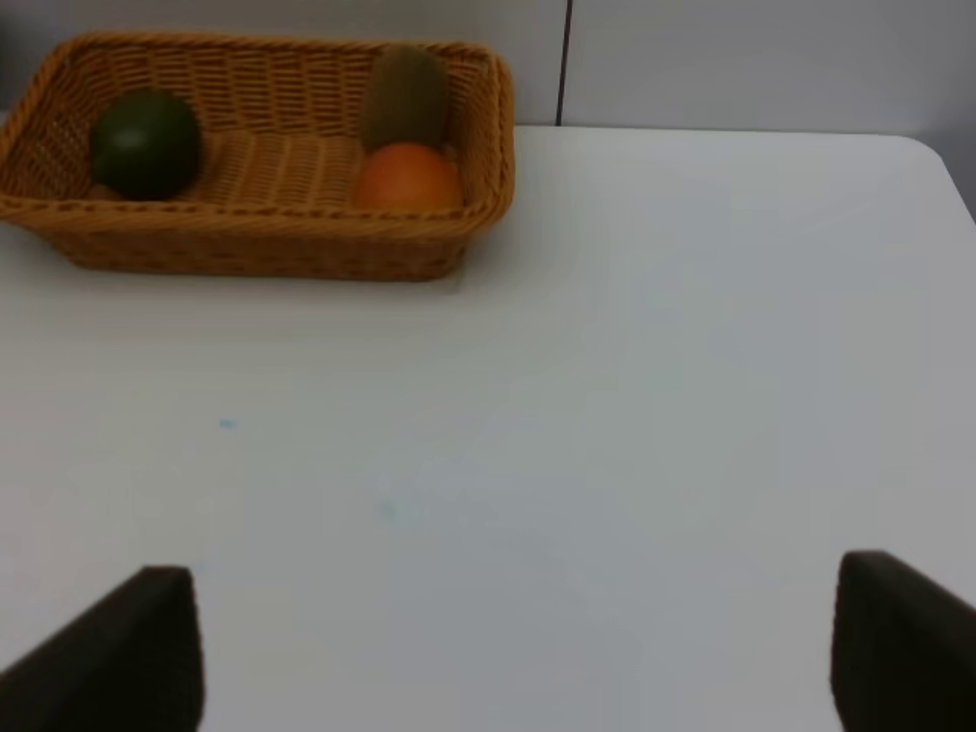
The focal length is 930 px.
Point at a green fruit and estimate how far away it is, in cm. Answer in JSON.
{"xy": [147, 141], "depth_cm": 56.8}
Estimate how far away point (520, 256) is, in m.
0.59
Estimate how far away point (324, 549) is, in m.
0.43
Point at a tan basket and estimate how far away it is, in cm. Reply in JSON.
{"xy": [266, 212], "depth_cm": 52.0}
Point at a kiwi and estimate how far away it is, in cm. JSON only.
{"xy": [407, 95], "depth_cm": 60.0}
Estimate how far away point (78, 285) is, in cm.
55.1
